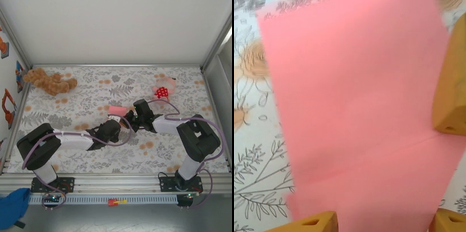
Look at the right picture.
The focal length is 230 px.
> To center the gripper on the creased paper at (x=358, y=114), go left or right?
left
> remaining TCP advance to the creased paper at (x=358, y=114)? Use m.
0.063 meters
